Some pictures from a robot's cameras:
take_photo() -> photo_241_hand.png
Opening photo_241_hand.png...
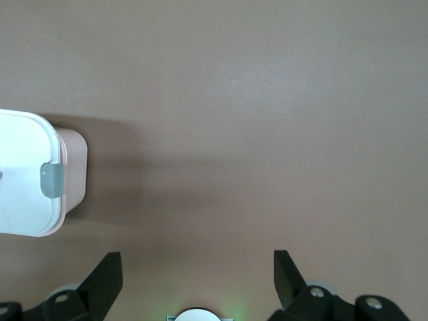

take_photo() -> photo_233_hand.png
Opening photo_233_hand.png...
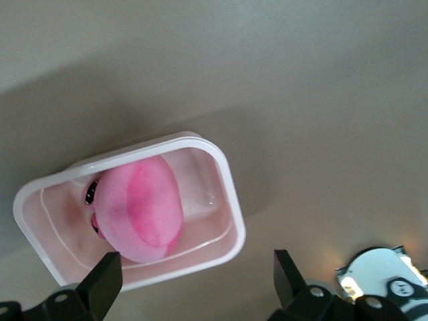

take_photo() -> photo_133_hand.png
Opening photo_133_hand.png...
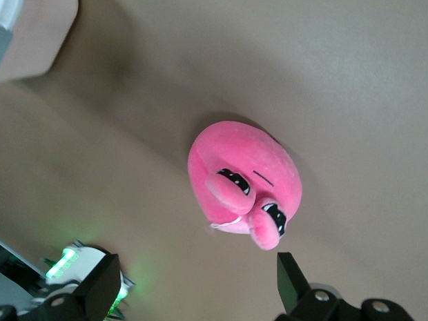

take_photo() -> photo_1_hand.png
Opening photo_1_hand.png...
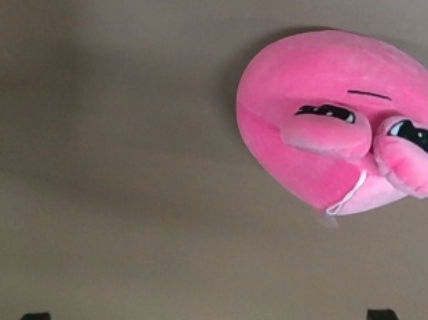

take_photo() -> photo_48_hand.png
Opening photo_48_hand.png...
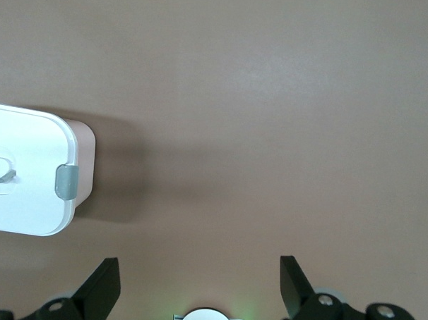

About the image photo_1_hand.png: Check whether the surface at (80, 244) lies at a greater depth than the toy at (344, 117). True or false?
True.
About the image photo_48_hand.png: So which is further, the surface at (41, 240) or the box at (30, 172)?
surface at (41, 240)
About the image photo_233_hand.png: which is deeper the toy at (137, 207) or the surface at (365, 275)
surface at (365, 275)
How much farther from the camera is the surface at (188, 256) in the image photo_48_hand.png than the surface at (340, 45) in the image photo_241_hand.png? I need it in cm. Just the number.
11.8
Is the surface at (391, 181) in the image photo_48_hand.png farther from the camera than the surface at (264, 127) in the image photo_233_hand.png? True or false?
True.
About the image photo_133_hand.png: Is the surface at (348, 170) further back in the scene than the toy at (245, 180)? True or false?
True.
